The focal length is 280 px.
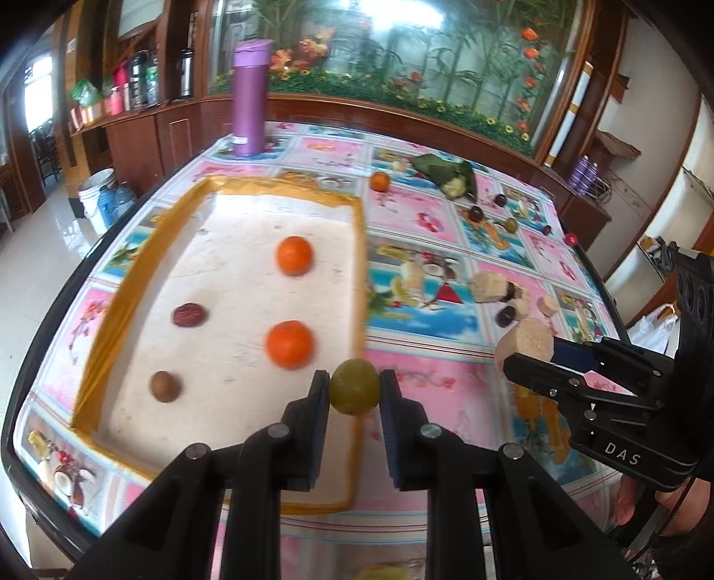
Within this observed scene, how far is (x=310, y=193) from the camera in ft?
0.932

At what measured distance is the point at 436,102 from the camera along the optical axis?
97.9 cm

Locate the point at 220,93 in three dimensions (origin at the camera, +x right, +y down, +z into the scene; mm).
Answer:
(-651, -1057, 921)

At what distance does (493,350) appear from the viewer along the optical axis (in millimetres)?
238

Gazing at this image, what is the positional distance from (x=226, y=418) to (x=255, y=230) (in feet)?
0.643

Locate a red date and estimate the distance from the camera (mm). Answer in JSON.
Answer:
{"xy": [190, 315], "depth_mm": 189}

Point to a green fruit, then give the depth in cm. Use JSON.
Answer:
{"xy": [355, 386], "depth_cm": 10.8}

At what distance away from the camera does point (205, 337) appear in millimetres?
193

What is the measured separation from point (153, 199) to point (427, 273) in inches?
14.71

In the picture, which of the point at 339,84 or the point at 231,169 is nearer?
the point at 231,169

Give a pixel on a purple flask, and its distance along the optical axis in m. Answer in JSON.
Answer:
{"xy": [251, 96], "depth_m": 0.326}

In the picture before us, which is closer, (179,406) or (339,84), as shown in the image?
(179,406)

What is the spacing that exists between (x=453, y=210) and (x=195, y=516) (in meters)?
0.452

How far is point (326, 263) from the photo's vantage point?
0.264m

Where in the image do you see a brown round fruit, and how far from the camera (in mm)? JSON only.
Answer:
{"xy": [165, 386], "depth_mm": 147}

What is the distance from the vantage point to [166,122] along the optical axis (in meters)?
0.876

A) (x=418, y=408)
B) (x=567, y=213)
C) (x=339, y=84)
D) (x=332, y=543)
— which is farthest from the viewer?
(x=567, y=213)

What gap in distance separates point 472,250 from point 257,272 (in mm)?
266

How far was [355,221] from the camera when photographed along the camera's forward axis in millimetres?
285

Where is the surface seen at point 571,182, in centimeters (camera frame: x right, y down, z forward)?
(119.3, -67.9, 101.7)

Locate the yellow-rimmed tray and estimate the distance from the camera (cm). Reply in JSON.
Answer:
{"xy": [143, 263], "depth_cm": 17.8}

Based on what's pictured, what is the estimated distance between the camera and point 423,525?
134 millimetres
